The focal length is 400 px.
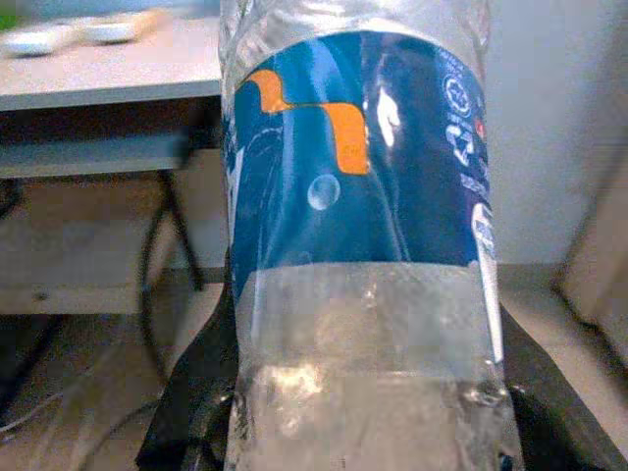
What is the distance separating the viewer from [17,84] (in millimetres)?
377

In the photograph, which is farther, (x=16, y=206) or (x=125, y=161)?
(x=16, y=206)

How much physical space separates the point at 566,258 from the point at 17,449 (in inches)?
50.87

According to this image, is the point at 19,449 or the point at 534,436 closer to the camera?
the point at 534,436

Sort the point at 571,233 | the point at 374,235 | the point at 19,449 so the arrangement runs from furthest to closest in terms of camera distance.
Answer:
the point at 571,233, the point at 19,449, the point at 374,235

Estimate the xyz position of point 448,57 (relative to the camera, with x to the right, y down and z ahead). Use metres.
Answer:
(0.024, -0.031, 0.070)

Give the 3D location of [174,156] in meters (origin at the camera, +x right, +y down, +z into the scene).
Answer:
(-0.130, -0.069, 0.368)

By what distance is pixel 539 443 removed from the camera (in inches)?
2.38

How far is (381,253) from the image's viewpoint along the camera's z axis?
0.198ft

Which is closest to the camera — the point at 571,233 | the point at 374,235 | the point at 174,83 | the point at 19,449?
the point at 374,235

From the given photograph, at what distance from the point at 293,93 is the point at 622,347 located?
105.3 cm

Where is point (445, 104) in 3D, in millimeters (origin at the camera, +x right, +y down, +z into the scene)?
(22, -21, 67)

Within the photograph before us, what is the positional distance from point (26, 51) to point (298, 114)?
0.54 m

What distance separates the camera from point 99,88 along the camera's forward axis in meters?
0.34

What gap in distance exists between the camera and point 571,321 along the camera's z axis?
0.94m

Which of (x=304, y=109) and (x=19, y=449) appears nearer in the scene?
(x=304, y=109)

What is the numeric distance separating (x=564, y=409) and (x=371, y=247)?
0.04 metres

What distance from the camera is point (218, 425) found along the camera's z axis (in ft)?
0.20

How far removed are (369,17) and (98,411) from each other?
98.2cm

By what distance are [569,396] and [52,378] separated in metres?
1.08

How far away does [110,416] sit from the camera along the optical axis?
0.82m

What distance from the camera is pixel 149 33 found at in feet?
1.71

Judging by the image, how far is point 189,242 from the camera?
34.09 inches
